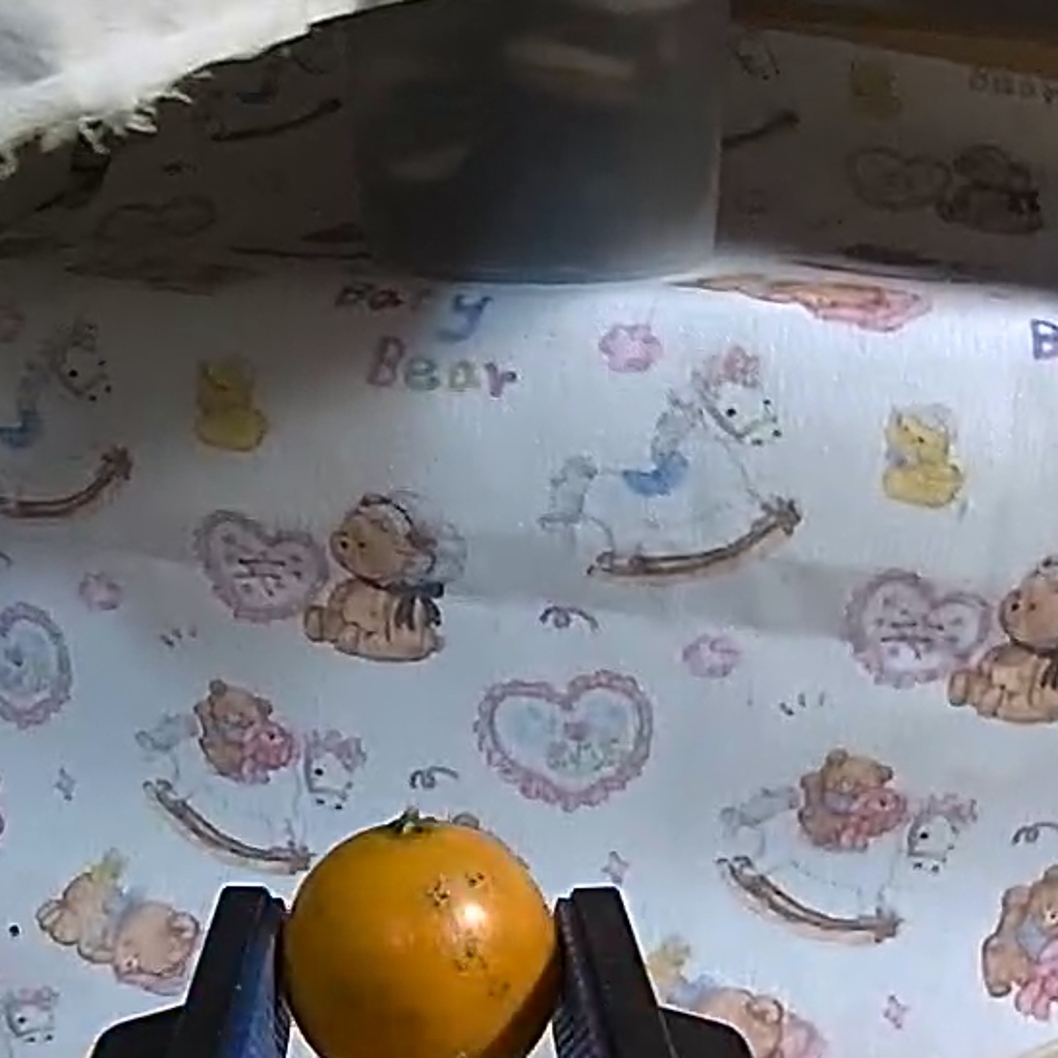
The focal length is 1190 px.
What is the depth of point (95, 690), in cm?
26.5
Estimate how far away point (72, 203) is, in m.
0.325
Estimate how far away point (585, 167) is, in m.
0.214
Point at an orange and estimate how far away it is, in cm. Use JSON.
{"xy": [414, 946], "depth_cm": 10.6}
